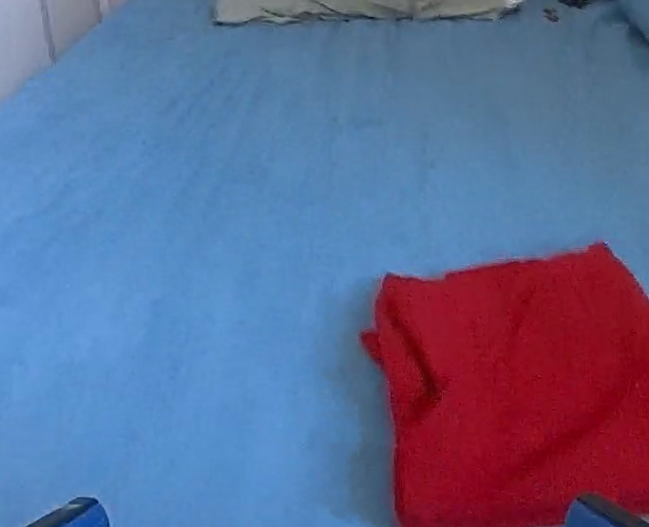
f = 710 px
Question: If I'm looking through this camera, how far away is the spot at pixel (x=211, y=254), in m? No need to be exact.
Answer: The spot at pixel (x=211, y=254) sits about 0.67 m away.

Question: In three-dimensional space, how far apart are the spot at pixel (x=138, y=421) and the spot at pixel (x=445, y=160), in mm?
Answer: roughly 491 mm

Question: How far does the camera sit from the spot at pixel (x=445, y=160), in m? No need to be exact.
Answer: Looks like 0.82 m.

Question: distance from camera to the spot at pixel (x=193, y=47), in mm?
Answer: The camera is 1301 mm from the spot at pixel (x=193, y=47).

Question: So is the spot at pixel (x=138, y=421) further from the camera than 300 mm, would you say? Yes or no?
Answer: yes

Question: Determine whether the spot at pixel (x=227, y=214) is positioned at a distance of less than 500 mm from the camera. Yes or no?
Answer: no

